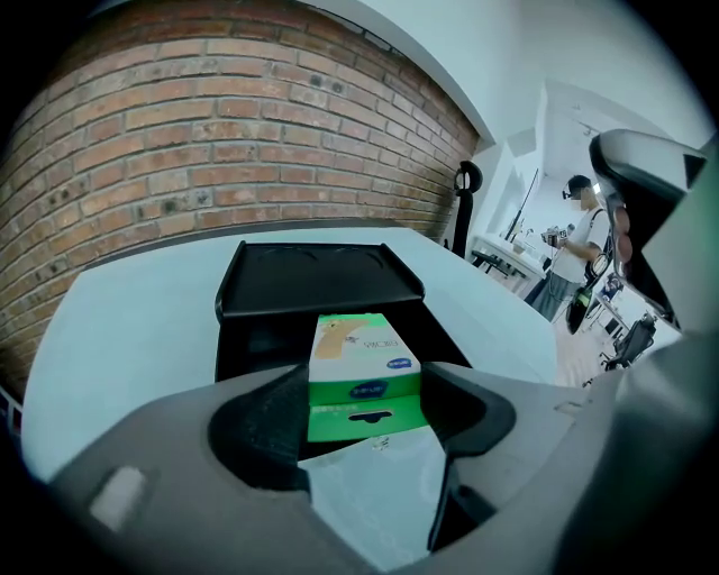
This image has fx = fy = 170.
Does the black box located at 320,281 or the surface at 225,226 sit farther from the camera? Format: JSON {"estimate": "surface at 225,226"}
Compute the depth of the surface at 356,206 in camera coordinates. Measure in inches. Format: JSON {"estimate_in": 25.3}
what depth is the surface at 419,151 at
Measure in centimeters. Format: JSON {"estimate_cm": 63.9}
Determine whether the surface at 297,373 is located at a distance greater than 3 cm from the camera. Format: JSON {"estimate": true}
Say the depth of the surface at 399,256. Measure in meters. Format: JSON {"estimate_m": 0.467}
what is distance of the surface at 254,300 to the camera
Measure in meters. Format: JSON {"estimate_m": 0.152}
